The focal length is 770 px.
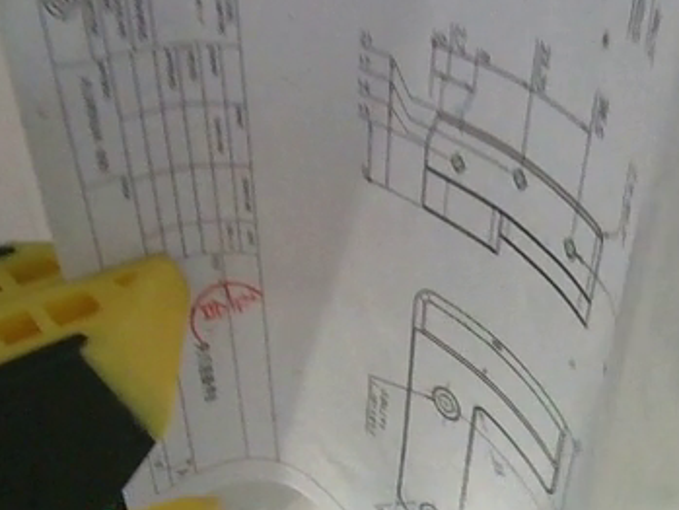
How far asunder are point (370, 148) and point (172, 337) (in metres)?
0.066

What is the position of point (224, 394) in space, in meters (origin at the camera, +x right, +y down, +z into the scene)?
(-0.032, 0.040, 0.220)

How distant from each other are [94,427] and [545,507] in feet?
0.316

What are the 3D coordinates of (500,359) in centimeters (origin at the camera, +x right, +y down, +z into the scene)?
(3.2, 2.1, 15.1)

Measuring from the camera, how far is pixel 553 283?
13.2 cm

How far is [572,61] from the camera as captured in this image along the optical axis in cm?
11.2

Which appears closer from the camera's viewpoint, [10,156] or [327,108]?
[327,108]

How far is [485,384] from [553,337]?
0.083 ft

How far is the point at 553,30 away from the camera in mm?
112

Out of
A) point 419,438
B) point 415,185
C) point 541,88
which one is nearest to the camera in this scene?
point 541,88

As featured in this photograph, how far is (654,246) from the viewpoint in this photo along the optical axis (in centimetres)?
11.3

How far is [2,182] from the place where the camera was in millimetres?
380

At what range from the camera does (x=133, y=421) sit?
168mm

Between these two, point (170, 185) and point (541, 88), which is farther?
point (170, 185)

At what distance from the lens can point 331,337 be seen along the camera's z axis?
198mm

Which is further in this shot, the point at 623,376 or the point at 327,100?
the point at 327,100

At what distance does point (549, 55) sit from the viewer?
11.4 cm

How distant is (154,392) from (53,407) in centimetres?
2.3

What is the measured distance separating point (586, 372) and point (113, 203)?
0.109 m

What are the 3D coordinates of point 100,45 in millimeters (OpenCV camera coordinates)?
(-49, -43, 160)

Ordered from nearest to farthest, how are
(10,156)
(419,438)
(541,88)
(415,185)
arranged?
(541,88), (415,185), (419,438), (10,156)

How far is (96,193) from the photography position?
17.4 centimetres

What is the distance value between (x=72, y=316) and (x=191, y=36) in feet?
0.218
